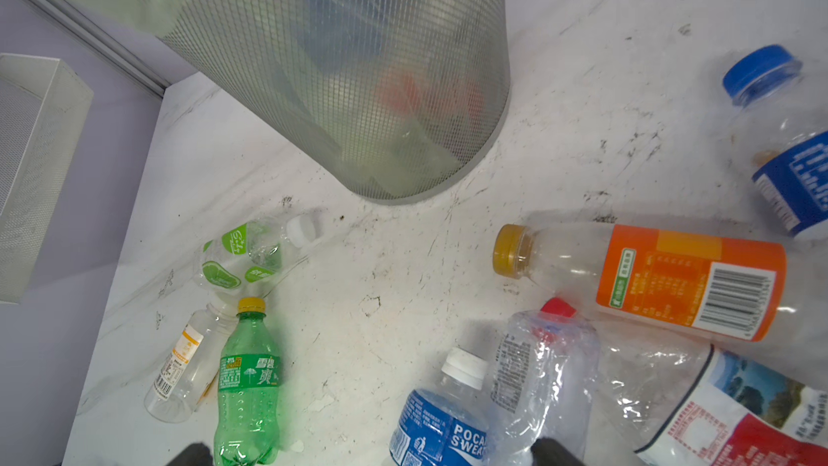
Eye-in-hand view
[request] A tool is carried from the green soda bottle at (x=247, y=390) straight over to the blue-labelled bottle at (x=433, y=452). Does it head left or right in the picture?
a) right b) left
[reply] a
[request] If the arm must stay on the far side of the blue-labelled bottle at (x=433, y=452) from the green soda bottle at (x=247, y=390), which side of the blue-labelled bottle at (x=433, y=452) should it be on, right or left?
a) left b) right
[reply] b
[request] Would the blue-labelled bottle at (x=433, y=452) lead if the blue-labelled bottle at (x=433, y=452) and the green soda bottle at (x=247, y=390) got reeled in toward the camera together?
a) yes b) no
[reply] a
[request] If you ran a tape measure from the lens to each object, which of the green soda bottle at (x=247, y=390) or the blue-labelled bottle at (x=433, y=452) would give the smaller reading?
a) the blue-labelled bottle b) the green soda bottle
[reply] a
